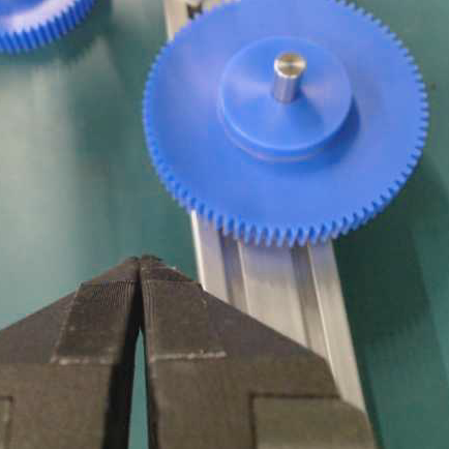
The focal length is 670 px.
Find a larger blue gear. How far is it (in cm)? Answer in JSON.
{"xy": [216, 127], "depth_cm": 28.3}
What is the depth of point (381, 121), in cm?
27.8
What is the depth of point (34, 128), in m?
0.352
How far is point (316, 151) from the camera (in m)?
0.273
